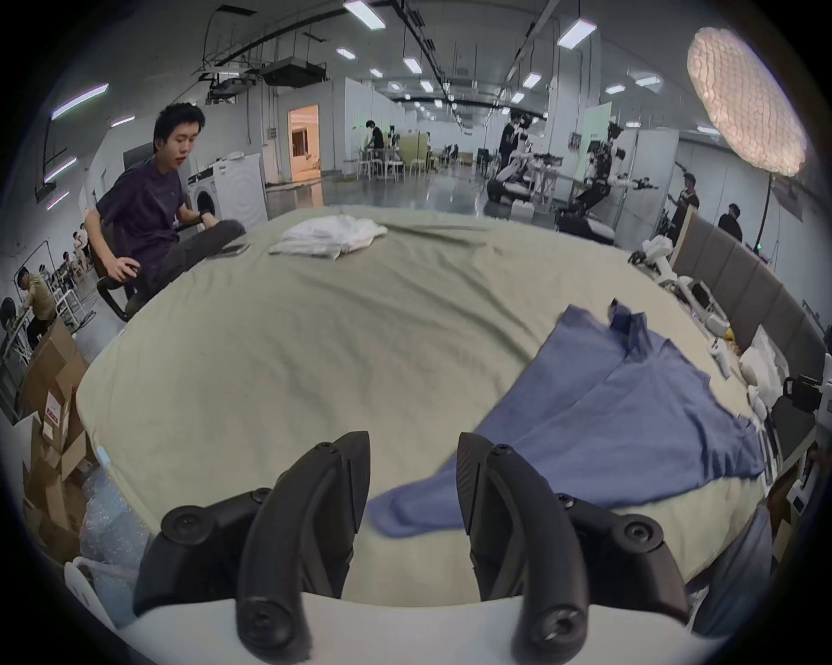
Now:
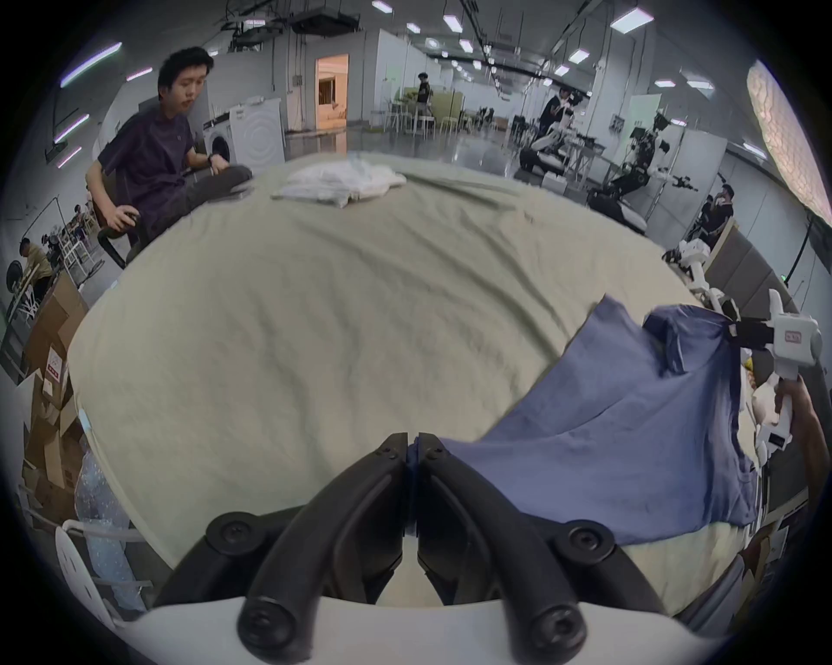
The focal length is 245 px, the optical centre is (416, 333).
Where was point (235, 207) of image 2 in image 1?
[235, 263]
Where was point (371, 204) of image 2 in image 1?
[360, 255]
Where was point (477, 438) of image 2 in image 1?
[474, 428]
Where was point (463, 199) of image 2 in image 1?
[439, 242]
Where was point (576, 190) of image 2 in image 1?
[544, 213]
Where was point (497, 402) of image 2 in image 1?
[486, 400]
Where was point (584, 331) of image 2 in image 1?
[553, 337]
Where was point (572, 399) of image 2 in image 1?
[548, 391]
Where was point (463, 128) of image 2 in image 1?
[431, 168]
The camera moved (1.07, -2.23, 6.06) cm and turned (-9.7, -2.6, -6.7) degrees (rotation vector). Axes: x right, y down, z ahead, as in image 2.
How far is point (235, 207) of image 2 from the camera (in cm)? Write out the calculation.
Match in image 1: (235, 263)
Lens distortion: too large to triangulate
Depth by eye ≈ 44.6 cm
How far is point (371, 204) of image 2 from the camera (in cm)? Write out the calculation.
Match in image 1: (360, 255)
Lens distortion: too large to triangulate
Depth by eye ≈ 44.5 cm
